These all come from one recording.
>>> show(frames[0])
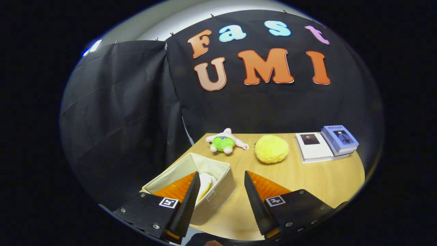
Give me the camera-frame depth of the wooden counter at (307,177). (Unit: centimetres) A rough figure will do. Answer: around 32 centimetres
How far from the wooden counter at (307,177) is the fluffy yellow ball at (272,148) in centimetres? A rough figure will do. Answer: around 23 centimetres
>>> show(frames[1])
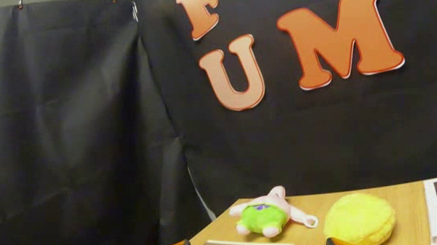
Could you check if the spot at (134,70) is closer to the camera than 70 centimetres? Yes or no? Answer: no
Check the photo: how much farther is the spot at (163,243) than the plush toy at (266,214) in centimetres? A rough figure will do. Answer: around 46 centimetres
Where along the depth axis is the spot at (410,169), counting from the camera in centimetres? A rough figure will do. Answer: around 68 centimetres
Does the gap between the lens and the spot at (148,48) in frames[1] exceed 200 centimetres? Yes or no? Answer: no
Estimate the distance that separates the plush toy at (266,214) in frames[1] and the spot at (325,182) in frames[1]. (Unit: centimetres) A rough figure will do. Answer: around 38 centimetres
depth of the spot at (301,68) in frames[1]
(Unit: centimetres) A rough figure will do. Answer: around 88 centimetres
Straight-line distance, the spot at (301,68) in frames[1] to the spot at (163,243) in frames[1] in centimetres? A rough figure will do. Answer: around 105 centimetres
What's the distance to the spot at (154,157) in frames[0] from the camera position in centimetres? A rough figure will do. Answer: around 85 centimetres
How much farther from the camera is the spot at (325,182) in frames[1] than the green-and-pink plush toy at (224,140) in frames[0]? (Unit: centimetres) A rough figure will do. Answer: 29 centimetres
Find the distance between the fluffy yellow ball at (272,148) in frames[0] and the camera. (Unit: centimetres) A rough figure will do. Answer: around 44 centimetres
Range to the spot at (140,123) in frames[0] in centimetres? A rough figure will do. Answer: around 77 centimetres
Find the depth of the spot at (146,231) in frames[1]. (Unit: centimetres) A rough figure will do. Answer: around 106 centimetres
